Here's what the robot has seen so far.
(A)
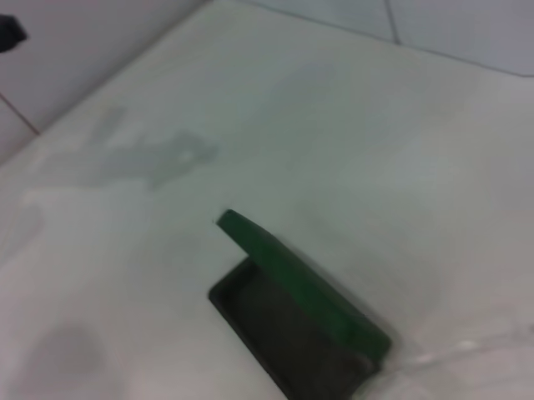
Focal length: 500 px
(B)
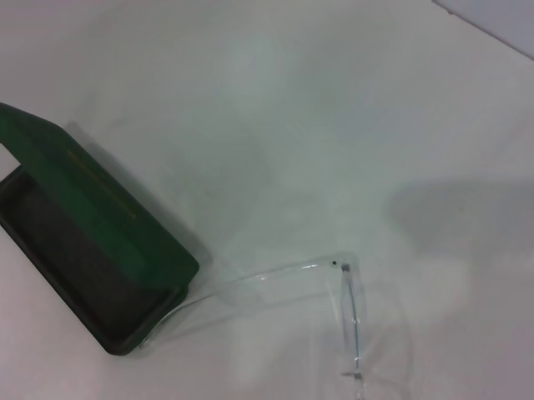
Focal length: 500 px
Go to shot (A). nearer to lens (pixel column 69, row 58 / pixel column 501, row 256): pixel column 501, row 256
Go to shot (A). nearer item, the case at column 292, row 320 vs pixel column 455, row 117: the case at column 292, row 320
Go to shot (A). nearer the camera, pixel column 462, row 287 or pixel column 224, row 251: pixel column 462, row 287
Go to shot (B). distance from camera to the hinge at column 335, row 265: 34 cm
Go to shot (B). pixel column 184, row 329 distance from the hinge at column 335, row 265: 11 cm
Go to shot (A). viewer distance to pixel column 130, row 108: 73 cm
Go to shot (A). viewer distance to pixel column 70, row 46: 75 cm
